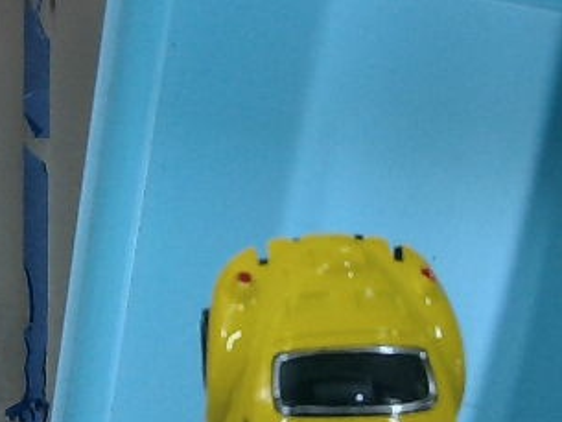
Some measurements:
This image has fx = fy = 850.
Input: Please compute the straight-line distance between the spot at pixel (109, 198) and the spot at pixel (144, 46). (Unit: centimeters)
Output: 6.2 centimeters
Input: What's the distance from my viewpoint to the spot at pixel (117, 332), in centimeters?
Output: 35.4 centimeters
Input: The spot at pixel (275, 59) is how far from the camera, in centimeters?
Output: 33.5 centimeters
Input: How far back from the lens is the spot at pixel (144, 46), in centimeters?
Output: 30.7 centimeters
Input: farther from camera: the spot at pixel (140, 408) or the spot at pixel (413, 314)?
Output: the spot at pixel (140, 408)
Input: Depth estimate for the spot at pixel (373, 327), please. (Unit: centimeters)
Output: 13.9 centimeters
